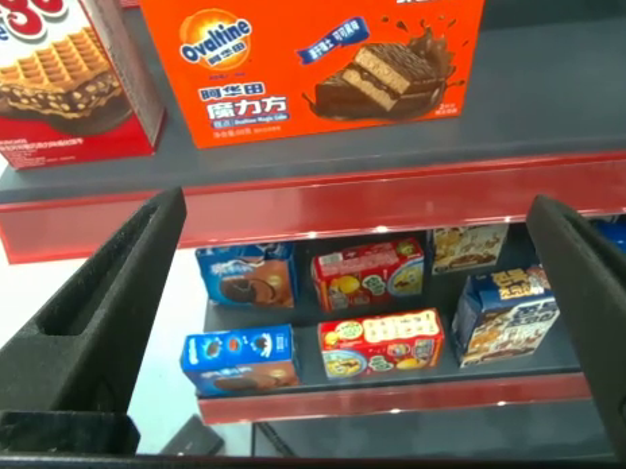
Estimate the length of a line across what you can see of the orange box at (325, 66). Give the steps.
True size ≈ 14.7 cm
Opposite edges: (163, 66), (470, 66)
Apparent size = 470 − 163 = 307 px
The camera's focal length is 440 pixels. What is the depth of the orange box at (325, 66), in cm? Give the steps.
Depth = focal length × true size / apparent size = 440 × 14.7 / 307 = 21.1 cm
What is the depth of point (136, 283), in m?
0.095
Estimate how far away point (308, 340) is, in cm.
52.8
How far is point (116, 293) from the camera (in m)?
0.087
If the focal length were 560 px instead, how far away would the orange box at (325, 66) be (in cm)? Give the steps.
Depth = focal length × true size / apparent size = 560 × 14.7 / 307 = 26.8 cm
